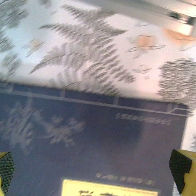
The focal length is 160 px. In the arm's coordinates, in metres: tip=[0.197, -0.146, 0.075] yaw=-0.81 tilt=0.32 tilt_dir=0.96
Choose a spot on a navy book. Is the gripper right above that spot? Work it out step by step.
Navy book: at (80, 139)
Spot straight below the gripper: (94, 128)
Error right in the image: about -0.013 m
Error up in the image: about -0.011 m
Image right, in the arm's axes = (cos(yaw), sin(yaw)) = (cos(-0.81), sin(-0.81)) = (0.689, -0.724)
Image up, in the arm's axes = (-sin(yaw), cos(yaw)) = (0.724, 0.689)
Move = error right * image right + error up * image up = -0.013 * (0.689, -0.724) + (-0.011) * (0.724, 0.689) = (-0.017, 0.002) m
Goal = tip + move = (0.197, -0.146) + (-0.017, 0.002) = (0.180, -0.144) m
Distance to move = sqrt((-0.017)^2 + 0.002^2) = 0.017 m
Lined up (within 0.02 m)? 0.017 < 0.02, so yes
